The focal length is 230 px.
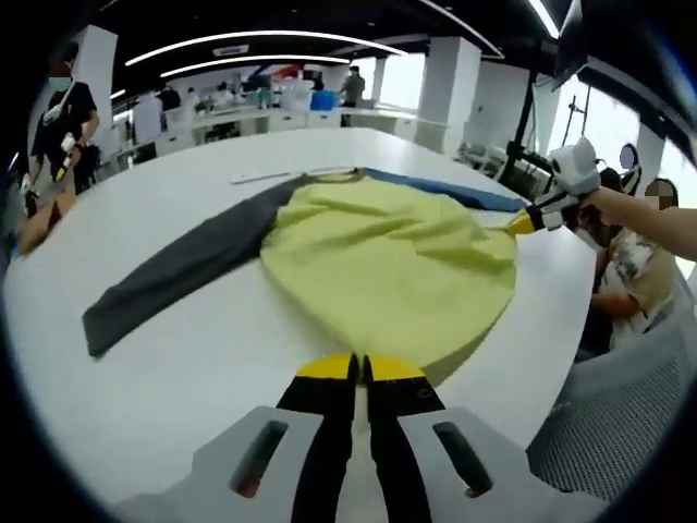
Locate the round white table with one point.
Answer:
[163, 371]

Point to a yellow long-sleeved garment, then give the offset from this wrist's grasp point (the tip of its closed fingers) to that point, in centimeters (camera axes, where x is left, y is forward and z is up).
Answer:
(381, 251), offset (-2.8, 12.4, 5.8)

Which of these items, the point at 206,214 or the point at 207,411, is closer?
the point at 207,411

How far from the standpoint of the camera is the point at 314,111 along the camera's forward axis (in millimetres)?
2040

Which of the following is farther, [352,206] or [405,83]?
[405,83]

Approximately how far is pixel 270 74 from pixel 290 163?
581.8cm

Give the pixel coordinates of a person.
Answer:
[60, 120]

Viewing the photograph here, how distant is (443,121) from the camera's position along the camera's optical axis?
329.3 cm

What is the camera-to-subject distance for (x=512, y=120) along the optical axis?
10.007ft

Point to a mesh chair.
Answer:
(621, 425)

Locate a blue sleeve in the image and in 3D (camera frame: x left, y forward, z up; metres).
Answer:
[457,191], at (-0.214, 0.450, 0.143)

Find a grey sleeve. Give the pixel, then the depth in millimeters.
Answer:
(174, 278), 197 millimeters

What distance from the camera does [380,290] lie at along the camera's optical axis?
0.208 m

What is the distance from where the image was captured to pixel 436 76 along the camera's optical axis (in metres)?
2.990

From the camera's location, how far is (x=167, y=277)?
194 millimetres

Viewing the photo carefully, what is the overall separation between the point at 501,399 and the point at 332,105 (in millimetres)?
2771

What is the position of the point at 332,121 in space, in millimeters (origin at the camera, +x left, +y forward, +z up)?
(276, 2174, 1466)

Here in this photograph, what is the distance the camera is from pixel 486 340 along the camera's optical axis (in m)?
0.186

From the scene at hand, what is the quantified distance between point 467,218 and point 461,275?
0.349ft

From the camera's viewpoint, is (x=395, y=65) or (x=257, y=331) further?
(x=395, y=65)

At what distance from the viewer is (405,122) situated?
103.38 inches

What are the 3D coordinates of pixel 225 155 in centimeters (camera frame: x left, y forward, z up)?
(41.6, 58.9, 32.2)

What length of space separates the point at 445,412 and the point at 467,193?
0.487 meters
